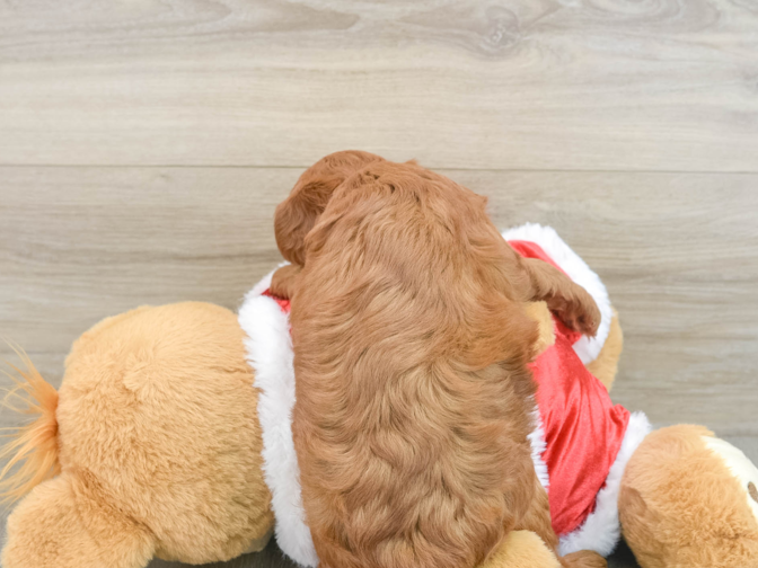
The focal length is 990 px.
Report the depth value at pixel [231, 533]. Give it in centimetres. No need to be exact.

54 centimeters

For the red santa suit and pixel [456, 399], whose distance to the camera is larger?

the red santa suit

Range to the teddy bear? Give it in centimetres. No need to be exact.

52 centimeters

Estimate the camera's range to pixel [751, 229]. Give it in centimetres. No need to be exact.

65 centimeters

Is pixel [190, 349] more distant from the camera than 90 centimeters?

no

